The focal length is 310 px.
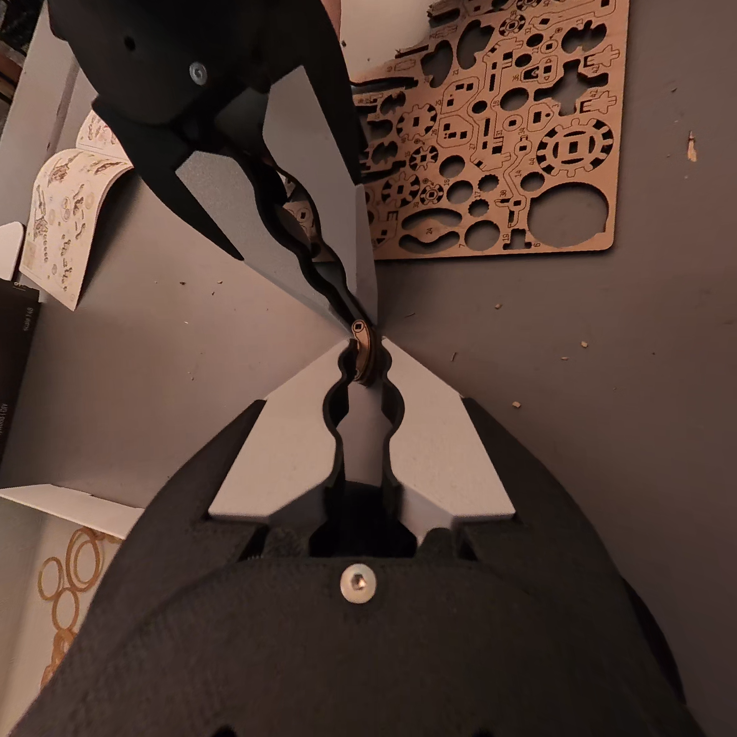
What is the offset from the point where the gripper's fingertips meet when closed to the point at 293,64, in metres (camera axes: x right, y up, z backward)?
(-0.026, 0.091, 0.045)

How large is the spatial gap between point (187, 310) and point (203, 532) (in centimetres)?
20.9

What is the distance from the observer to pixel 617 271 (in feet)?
0.430

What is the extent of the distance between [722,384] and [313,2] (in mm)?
192

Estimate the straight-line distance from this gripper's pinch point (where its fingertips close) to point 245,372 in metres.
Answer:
0.091

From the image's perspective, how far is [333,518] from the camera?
14.5 centimetres

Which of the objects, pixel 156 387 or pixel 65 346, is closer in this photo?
pixel 156 387

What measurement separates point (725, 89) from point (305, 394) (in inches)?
8.27

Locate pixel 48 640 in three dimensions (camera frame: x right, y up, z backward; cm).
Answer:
(-22.5, -19.1, -21.7)

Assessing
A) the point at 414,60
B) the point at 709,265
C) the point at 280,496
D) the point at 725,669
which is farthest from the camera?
the point at 414,60

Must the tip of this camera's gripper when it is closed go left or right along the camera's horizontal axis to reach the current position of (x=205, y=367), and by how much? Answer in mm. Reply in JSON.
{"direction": "left", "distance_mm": 110}

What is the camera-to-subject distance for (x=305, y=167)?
4.81 inches

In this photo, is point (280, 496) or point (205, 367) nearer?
point (280, 496)

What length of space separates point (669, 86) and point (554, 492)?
18.9 cm

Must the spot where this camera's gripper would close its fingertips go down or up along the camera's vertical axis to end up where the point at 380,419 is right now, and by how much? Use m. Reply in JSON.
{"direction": "down", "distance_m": 0.040}

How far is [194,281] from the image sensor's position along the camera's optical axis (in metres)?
0.231

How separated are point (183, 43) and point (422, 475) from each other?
0.510 feet

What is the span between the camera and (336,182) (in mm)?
125

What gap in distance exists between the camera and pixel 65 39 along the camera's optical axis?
0.340ft

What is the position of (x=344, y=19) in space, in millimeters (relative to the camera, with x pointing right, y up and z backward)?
(-17, 248, -219)

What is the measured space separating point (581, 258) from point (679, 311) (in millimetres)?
41

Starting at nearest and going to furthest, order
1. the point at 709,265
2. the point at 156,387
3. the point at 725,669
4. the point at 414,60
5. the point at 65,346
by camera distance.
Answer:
1. the point at 725,669
2. the point at 709,265
3. the point at 414,60
4. the point at 156,387
5. the point at 65,346

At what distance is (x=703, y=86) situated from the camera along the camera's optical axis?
131mm

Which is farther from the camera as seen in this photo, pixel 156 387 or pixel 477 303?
pixel 156 387

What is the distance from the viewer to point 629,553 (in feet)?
0.373

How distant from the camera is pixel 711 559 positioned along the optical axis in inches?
4.15

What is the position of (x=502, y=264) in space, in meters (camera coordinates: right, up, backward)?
(0.065, 0.050, -0.150)
